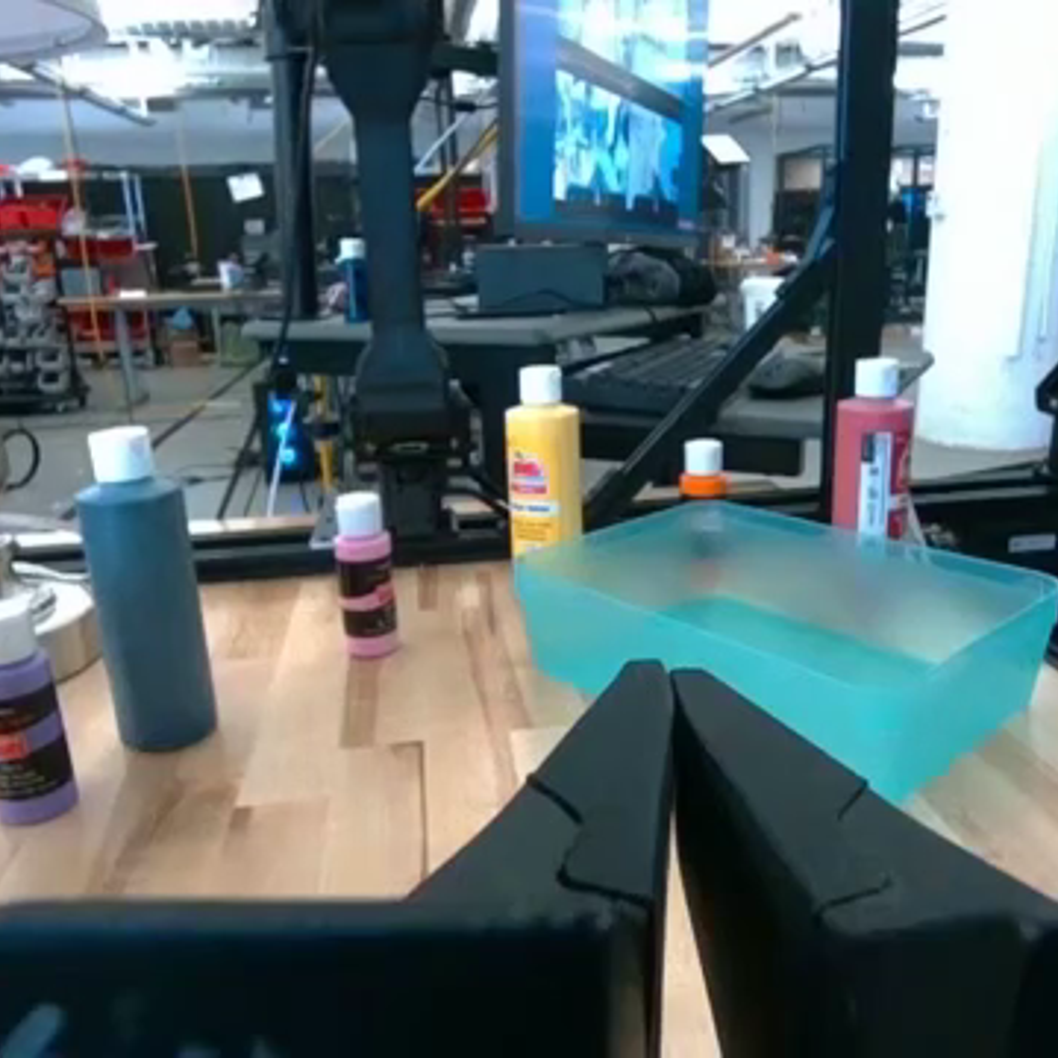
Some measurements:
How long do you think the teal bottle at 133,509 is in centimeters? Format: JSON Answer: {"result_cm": 16.7}
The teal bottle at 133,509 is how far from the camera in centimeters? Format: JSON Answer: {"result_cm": 45.7}
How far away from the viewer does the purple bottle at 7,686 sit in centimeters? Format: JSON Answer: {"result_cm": 42.3}
